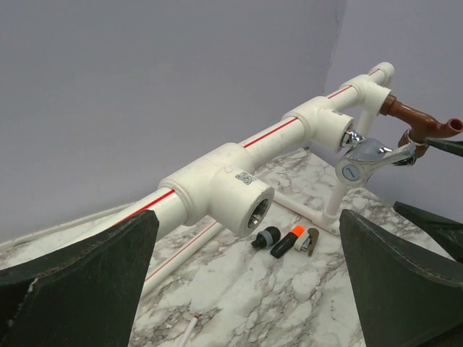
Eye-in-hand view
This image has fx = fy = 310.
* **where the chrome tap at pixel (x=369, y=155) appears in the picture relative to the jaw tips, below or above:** Above
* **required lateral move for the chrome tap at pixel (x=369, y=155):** Right
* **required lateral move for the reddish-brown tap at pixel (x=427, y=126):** Right
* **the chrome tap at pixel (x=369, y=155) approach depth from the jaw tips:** 99 mm
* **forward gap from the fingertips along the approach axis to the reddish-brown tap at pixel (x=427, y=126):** 214 mm
